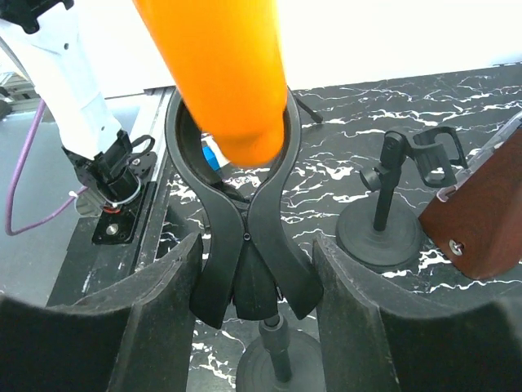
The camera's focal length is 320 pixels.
The clip stand located at (385, 238) lies ahead of the gripper tips, along the gripper axis, by one hundred fifty-five millimetres.
Taken left-right from the claw, the clip stand located at (385, 238) is located one hundred sixty-seven millimetres right.
Measured at the fingertips, my distance to the black clip located at (253, 260) is thirty-one millimetres.
